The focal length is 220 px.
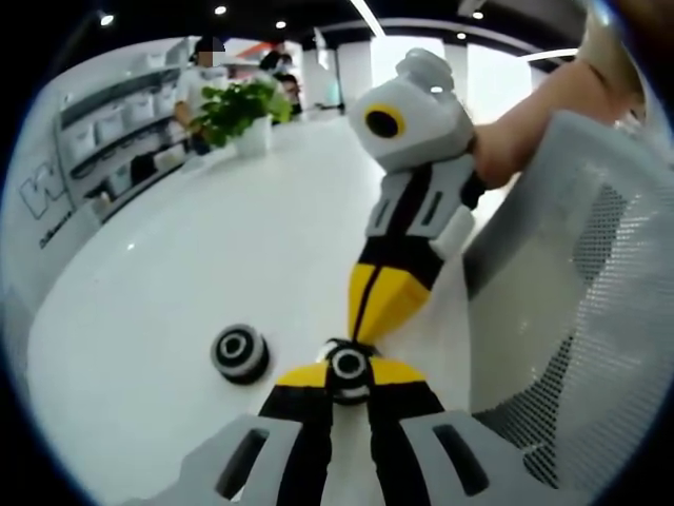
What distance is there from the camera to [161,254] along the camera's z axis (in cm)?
27.1

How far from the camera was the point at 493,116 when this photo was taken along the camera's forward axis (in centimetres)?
320.2

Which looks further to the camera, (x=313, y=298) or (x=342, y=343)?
(x=313, y=298)

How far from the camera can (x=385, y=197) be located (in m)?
0.165

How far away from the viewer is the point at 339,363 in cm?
12.2

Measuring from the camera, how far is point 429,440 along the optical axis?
0.046 meters

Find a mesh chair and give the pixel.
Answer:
[569, 317]

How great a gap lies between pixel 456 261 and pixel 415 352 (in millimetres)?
109

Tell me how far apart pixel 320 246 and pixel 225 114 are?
644 millimetres

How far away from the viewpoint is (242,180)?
1.529ft

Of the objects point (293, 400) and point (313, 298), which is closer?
point (293, 400)

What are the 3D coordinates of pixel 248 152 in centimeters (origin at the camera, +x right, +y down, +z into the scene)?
(-33.2, -37.1, 66.7)

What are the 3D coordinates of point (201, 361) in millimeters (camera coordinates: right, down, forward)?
(-116, 84, 144)

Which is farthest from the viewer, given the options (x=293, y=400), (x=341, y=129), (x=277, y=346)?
(x=341, y=129)

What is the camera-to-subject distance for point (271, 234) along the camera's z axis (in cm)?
27.1

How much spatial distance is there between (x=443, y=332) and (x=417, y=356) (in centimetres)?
2.9

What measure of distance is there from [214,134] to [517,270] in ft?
2.753

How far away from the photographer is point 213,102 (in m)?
0.531

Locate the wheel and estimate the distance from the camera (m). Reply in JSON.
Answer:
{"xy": [348, 367], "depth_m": 0.121}
